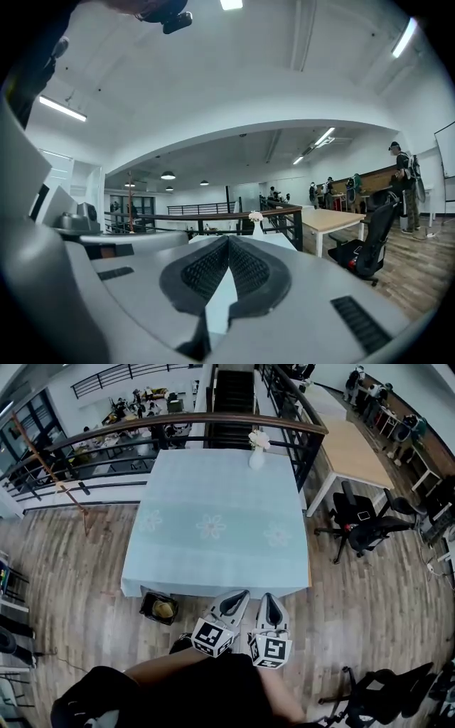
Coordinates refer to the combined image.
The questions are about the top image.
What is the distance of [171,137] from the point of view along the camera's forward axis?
64.33 inches

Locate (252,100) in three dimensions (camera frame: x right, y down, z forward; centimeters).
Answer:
(36.4, -128.4, 139.2)

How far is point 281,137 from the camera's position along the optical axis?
379.7 centimetres

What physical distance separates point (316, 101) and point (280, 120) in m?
0.81

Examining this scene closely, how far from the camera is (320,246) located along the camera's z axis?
888 millimetres

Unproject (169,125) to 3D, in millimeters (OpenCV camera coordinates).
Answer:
(-1106, -1082, 1691)

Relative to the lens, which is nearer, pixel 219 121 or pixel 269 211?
pixel 269 211

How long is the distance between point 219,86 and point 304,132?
11.773 ft

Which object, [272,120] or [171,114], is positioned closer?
[272,120]

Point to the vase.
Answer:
[256, 224]

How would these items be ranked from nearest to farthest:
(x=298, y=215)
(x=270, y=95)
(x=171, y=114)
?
(x=298, y=215) → (x=270, y=95) → (x=171, y=114)

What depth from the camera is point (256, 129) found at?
4.810 feet

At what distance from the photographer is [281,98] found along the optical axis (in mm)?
1296

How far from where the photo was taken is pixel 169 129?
1669 mm

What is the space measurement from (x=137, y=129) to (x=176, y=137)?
1.46 metres

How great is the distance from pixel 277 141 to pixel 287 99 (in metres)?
3.02

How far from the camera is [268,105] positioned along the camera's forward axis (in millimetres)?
1325

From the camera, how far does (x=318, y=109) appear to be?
1.14 m
